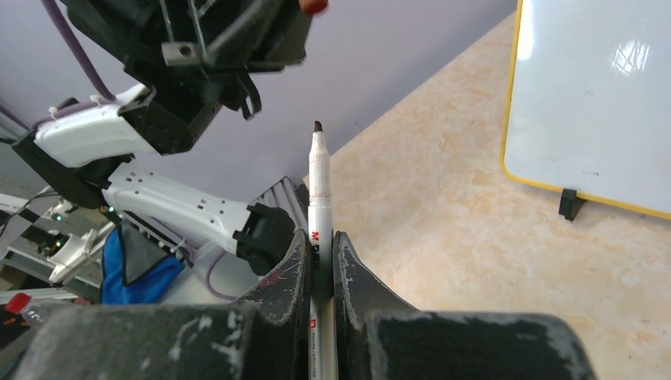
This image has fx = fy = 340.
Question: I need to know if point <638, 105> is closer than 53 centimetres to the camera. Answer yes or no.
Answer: Yes.

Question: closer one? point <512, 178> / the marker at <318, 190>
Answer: The marker at <318, 190>.

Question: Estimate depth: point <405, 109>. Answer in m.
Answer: 0.735 metres.

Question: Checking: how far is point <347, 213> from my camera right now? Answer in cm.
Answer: 62.4 centimetres.

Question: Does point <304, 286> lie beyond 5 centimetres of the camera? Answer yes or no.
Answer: Yes.

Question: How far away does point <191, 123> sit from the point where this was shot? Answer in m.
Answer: 0.292 metres.

